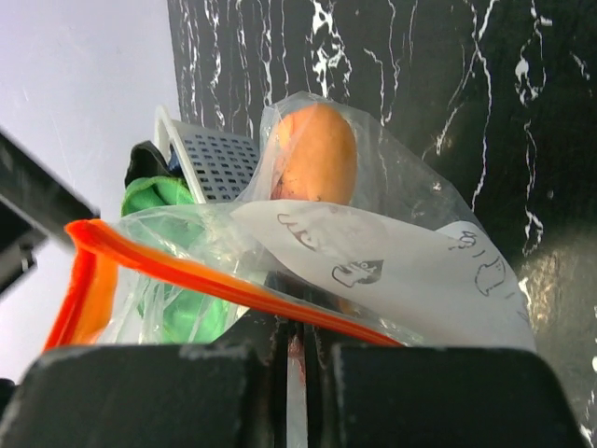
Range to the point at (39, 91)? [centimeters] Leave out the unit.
63.3
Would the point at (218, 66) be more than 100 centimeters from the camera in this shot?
nope
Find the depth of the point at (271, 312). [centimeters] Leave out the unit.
9.4
